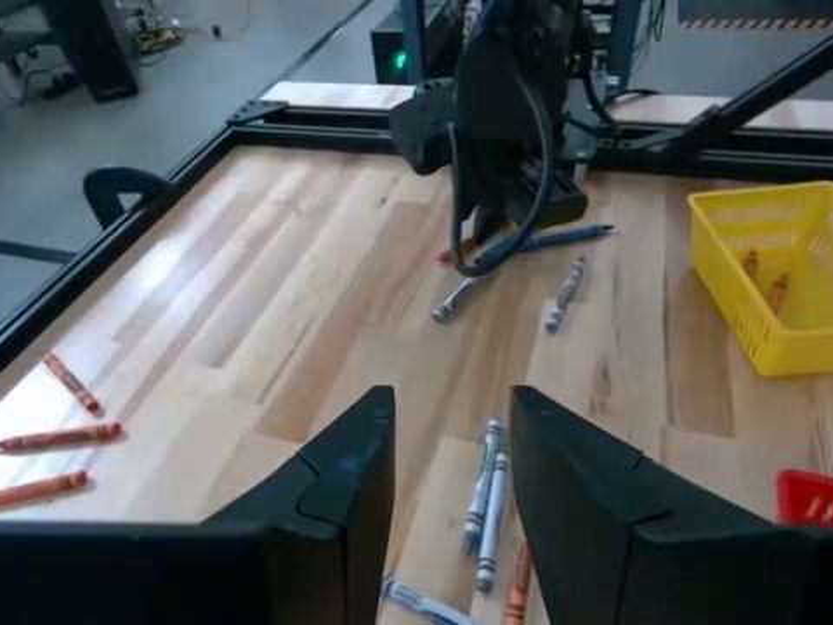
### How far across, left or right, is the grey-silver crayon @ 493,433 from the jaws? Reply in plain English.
That's 4.5 centimetres right.

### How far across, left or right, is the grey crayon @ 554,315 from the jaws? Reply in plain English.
That's 10.3 centimetres right.

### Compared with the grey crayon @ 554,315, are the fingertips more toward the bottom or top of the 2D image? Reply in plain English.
The fingertips are nearer the bottom of the 2D image than the grey crayon @ 554,315.

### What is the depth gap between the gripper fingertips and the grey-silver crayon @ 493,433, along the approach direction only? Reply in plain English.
22.0 centimetres along the approach axis.

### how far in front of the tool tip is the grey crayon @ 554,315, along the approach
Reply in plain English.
Roughly 31.2 centimetres.

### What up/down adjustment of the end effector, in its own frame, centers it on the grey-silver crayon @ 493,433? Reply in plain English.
About 13.9 centimetres down.

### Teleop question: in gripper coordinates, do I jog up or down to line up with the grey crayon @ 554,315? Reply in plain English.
Go down.

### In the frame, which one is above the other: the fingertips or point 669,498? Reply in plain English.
In the frame, the fingertips are above point 669,498.

